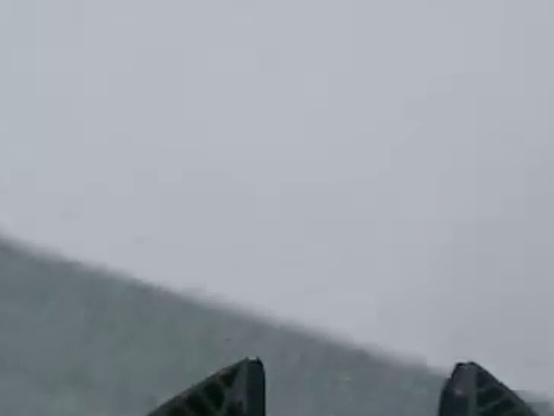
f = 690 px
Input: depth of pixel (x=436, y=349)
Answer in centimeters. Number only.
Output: 47.7
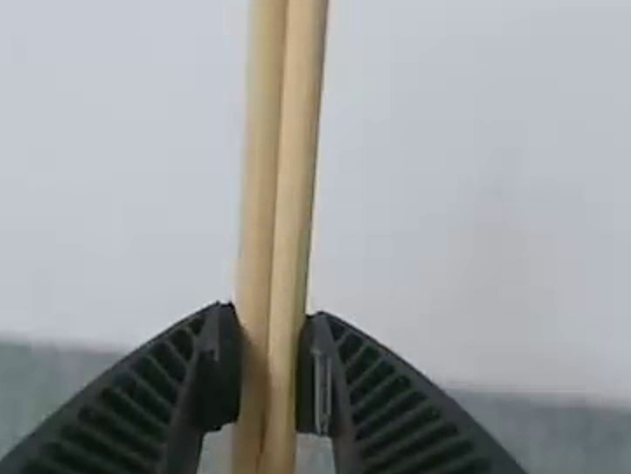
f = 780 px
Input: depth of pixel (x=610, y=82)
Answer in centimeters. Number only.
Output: 36.2
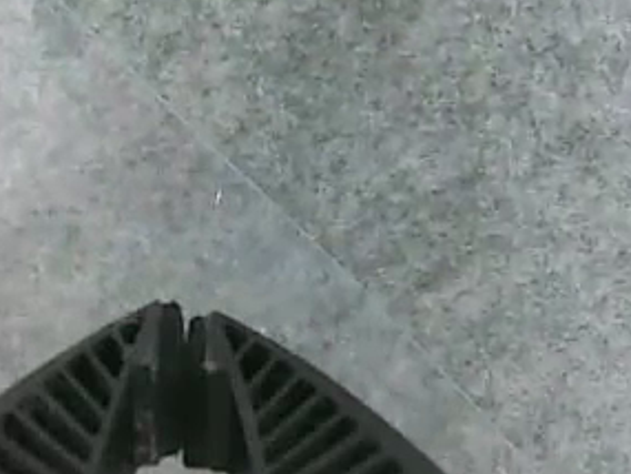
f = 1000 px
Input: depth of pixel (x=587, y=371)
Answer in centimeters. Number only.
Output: 24.6
